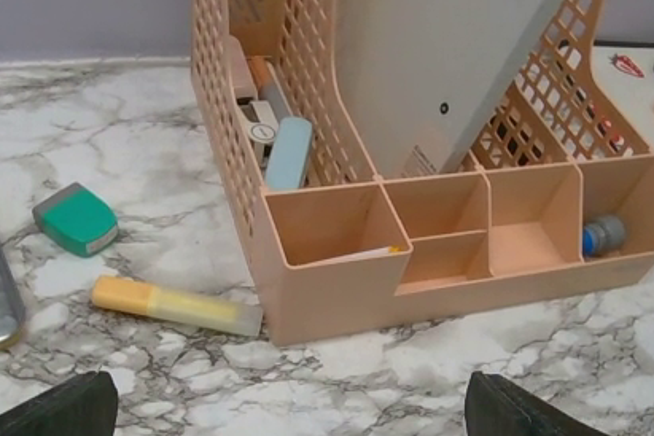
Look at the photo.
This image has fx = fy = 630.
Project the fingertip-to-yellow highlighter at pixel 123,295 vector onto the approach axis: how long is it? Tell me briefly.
7.9 inches or so.

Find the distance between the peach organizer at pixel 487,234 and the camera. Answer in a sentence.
That's 17.7 inches.

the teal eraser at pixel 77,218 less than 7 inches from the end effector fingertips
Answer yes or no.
No

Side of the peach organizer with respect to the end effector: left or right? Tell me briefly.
Right.

